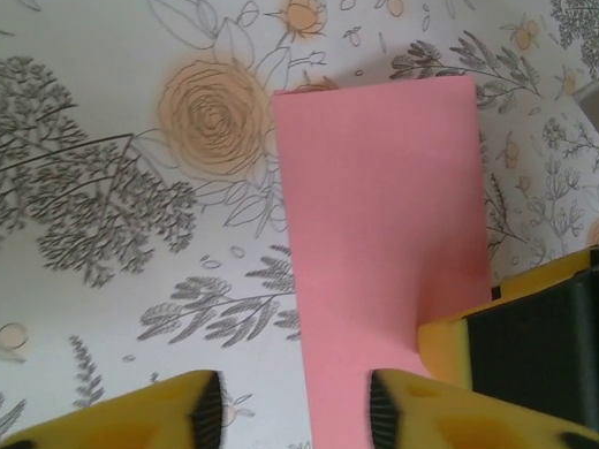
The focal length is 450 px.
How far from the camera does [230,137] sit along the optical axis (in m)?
0.156

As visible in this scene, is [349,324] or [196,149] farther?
[349,324]

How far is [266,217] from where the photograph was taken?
0.164 m

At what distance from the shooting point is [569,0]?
261 mm

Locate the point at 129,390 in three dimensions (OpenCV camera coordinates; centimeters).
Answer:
(-5.4, 5.3, 14.0)

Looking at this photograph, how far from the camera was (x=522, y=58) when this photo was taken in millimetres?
239

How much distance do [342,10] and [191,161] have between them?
8.9 cm

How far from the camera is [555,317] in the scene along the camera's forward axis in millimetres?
130

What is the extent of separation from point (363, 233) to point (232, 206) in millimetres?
56

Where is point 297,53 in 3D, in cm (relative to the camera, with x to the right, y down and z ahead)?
(-0.1, -6.4, 16.9)

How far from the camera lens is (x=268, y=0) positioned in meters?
0.162

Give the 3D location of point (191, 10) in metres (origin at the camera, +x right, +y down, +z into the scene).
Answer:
(-0.036, -0.071, 0.148)

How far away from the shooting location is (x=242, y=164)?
0.519 feet

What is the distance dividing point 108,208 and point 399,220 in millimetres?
113

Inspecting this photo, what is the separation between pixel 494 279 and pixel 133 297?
0.584 ft

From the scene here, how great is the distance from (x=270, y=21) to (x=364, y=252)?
3.73 inches

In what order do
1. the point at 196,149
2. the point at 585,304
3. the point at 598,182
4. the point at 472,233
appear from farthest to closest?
1. the point at 598,182
2. the point at 472,233
3. the point at 196,149
4. the point at 585,304

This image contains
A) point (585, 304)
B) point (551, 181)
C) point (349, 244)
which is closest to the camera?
point (585, 304)

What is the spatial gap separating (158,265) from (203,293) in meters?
0.018

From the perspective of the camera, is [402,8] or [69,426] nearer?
[69,426]

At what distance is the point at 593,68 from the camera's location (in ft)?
0.904

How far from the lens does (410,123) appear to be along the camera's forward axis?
19.1cm

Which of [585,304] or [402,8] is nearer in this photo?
[585,304]
